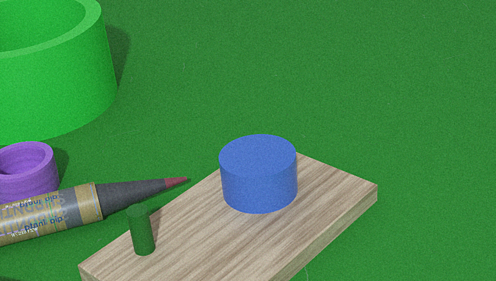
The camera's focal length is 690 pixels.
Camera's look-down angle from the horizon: 32 degrees
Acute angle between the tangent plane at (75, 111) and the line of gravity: 0 degrees
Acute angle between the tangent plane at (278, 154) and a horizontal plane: 0 degrees
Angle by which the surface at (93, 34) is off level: 90 degrees
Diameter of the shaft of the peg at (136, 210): 0.8 centimeters
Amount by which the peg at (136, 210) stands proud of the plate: 1.9 centimeters
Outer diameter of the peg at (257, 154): 3.2 centimeters
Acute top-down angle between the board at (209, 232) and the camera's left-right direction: 48 degrees
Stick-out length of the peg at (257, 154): 1.8 centimeters
